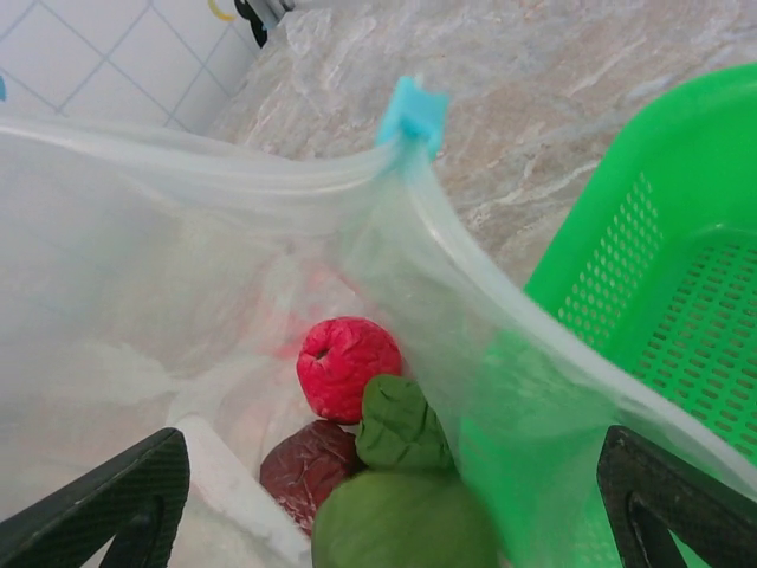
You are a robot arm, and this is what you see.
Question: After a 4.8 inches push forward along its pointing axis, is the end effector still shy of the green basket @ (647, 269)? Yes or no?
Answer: yes

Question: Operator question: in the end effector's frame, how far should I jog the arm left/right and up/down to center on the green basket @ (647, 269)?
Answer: right 6.2 inches and down 1.7 inches

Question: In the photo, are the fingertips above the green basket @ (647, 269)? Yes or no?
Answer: no

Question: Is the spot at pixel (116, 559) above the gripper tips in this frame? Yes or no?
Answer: no

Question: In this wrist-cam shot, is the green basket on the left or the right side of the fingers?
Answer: right

